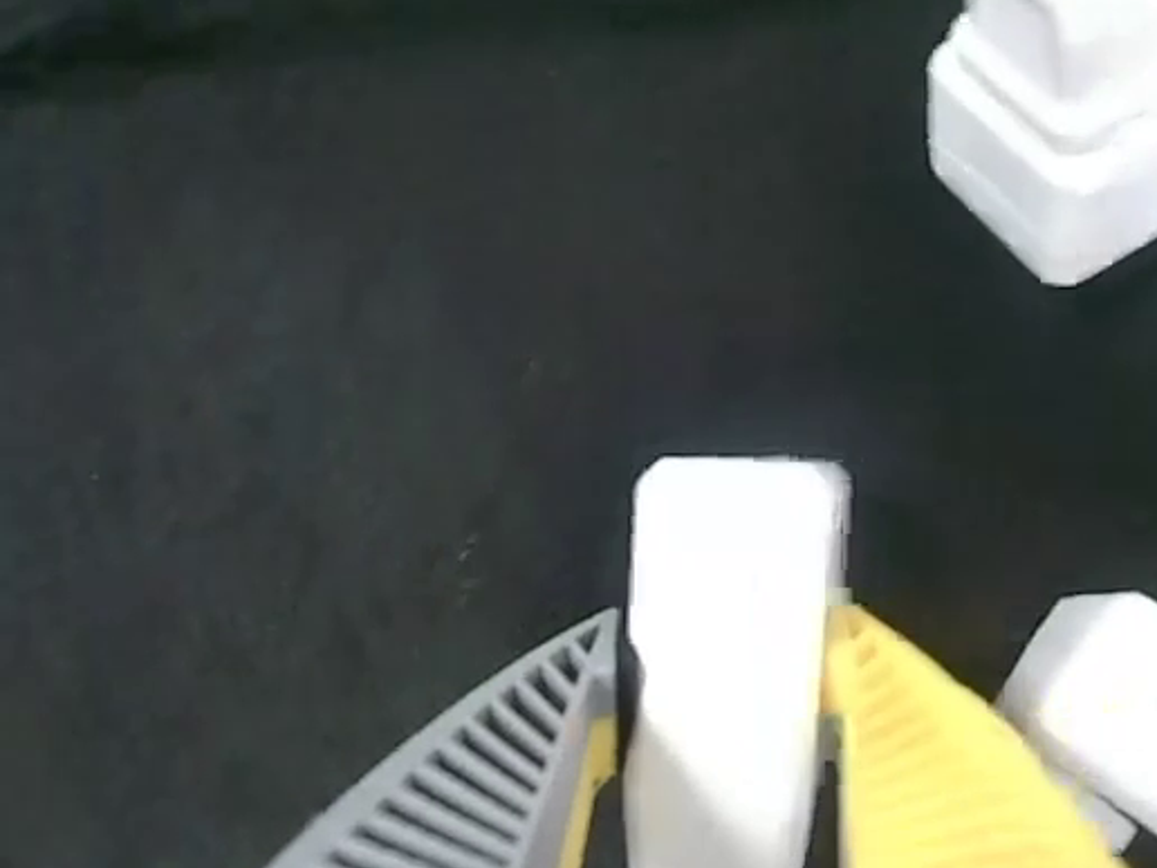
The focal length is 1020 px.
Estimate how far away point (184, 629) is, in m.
0.132
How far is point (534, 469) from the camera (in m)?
0.132
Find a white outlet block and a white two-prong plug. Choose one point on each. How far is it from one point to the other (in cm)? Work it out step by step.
White outlet block: at (1122, 117), depth ~ 10.7 cm
White two-prong plug: at (718, 703), depth ~ 11.0 cm
Gap across the image ~ 7.5 cm
Depth gap = 11.0 - 10.7 = 0.3 cm
Straight-line distance = sqrt(gap across the image**2 + depth gap**2) = sqrt(7.5**2 + 0.3**2) = 7.5 cm
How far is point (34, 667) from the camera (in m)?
0.132
